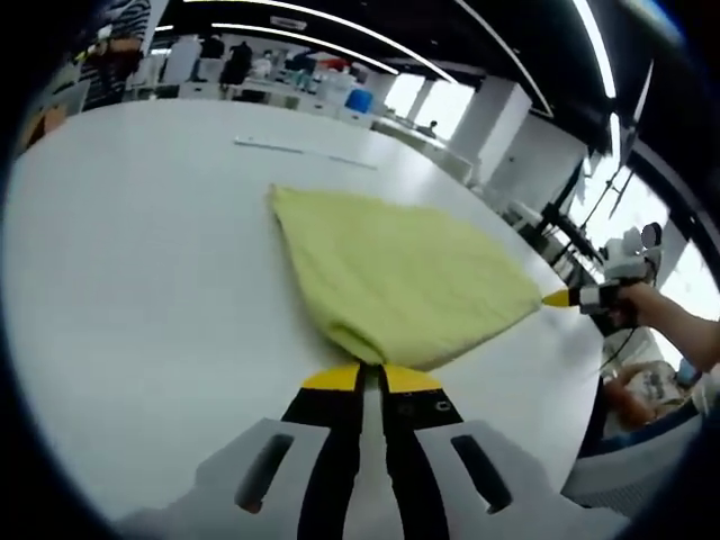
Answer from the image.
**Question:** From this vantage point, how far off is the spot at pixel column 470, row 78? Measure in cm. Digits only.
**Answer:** 349.0

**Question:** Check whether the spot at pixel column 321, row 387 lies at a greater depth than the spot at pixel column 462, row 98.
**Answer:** No.

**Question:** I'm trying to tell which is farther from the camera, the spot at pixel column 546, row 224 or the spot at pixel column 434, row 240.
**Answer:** spot at pixel column 546, row 224

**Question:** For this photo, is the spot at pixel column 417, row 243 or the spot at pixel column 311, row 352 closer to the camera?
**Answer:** spot at pixel column 311, row 352

